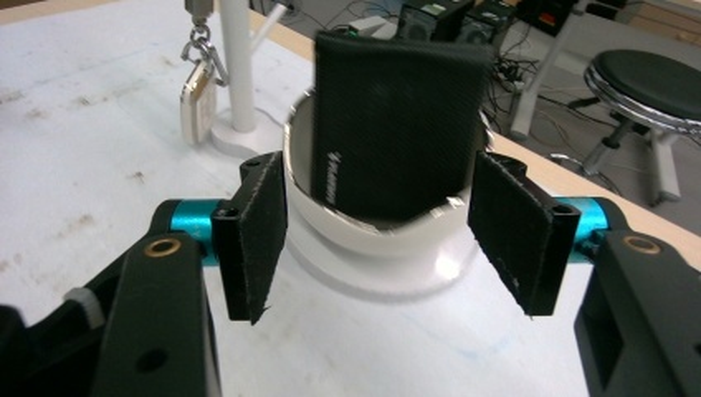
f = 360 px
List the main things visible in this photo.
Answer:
White bowl, black case, keychain tag, white post, stool, cables, gripper
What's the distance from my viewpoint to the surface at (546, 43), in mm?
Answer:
about 2260 millimeters
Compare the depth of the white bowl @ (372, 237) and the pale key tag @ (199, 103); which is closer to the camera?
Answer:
the white bowl
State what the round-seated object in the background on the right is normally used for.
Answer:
It is a stool, normally used for sitting on.
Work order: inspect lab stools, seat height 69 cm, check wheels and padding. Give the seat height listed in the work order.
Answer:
69 cm
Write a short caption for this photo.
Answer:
Gripper reaching toward a black case in a white bowl
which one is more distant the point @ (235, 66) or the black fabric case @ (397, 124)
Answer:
the point @ (235, 66)
